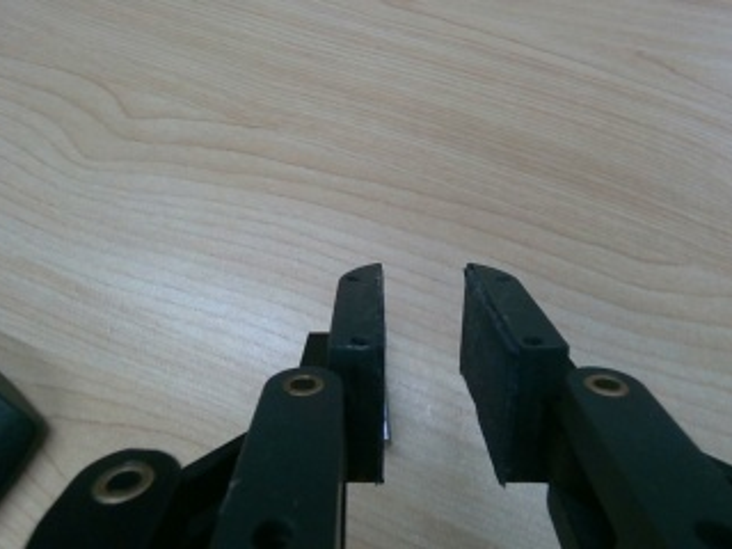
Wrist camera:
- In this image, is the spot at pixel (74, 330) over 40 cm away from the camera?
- No.
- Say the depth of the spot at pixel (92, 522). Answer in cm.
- Approximately 5.1 cm.
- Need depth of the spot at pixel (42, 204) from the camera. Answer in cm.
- It's roughly 19.8 cm from the lens.
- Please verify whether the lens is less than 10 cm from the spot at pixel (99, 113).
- No.
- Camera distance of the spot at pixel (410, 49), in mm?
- Estimated at 217 mm.
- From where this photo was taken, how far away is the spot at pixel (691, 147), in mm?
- I'd say 179 mm.
